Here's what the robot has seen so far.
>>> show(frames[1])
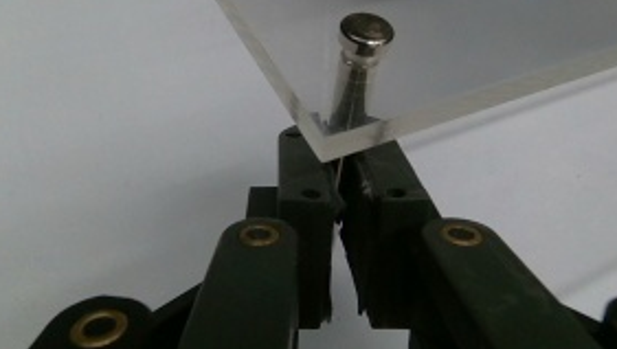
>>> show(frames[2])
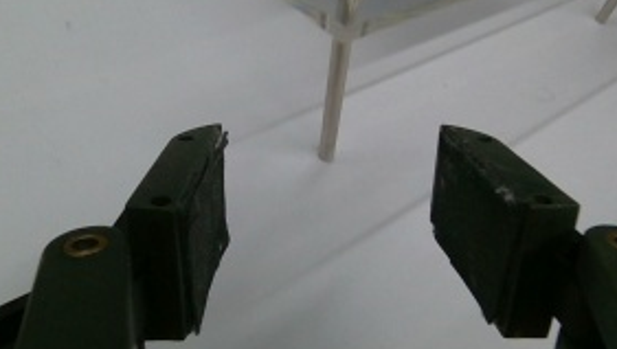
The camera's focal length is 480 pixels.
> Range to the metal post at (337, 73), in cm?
15.0 centimeters
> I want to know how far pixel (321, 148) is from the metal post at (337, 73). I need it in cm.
3.5 centimeters
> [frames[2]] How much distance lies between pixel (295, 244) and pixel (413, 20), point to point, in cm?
14.3 centimeters
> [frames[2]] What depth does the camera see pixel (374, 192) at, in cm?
17.7 centimeters
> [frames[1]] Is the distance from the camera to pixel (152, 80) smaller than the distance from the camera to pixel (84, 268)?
Nope
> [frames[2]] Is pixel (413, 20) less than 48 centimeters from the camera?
Yep
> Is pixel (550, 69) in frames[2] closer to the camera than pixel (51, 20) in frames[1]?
Nope
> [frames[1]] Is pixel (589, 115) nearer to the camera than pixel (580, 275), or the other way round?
Pixel (580, 275)
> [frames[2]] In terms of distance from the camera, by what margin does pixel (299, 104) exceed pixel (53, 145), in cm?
3.3 centimeters
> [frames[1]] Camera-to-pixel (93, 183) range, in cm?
12.2 centimeters
